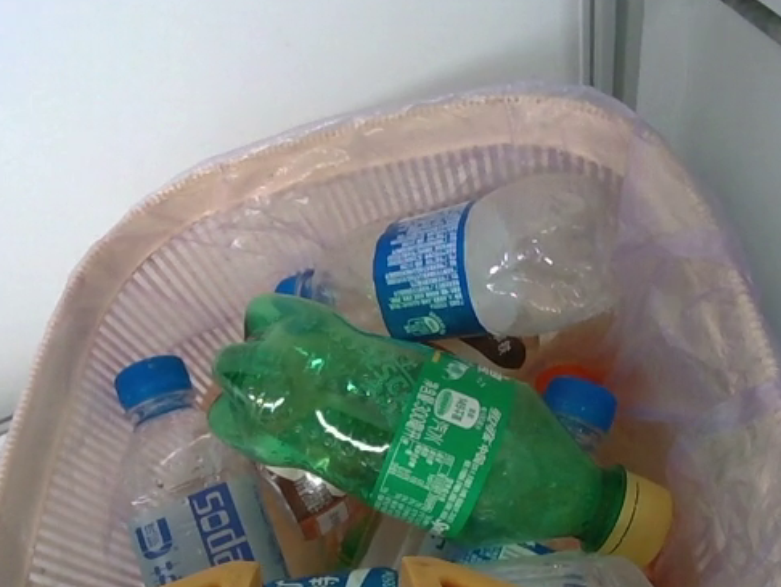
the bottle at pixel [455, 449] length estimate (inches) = 6.2
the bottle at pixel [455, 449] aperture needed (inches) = 2.2
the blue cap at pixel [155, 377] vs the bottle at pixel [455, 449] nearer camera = bottle
